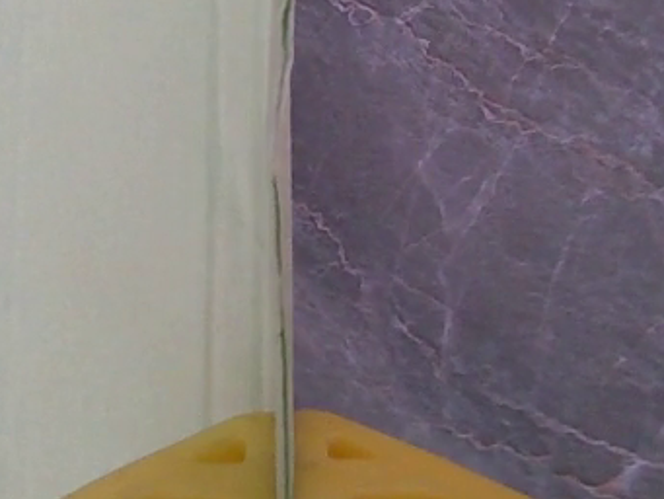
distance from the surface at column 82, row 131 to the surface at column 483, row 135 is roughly 3.6 inches
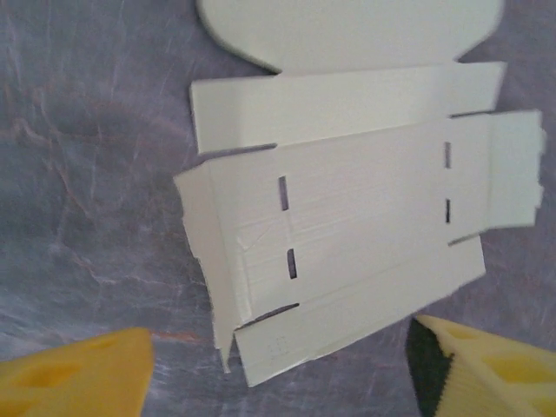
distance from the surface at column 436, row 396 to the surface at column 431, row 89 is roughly 8.6 inches
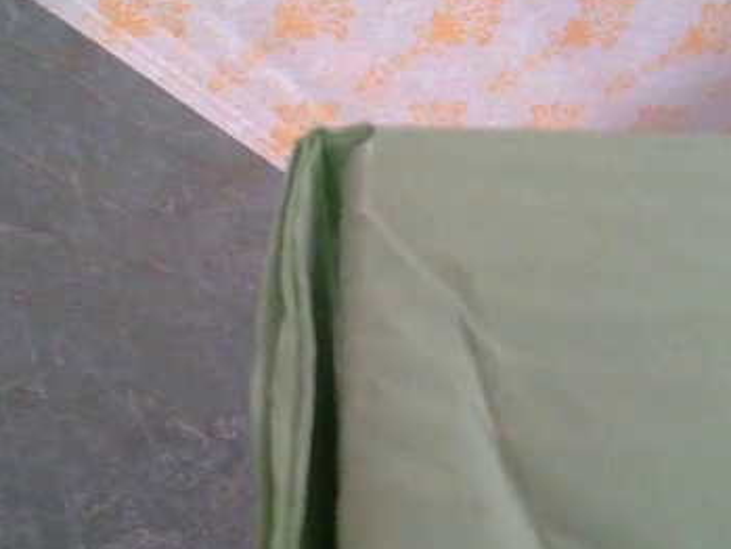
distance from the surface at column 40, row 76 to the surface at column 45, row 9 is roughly 2.1 inches
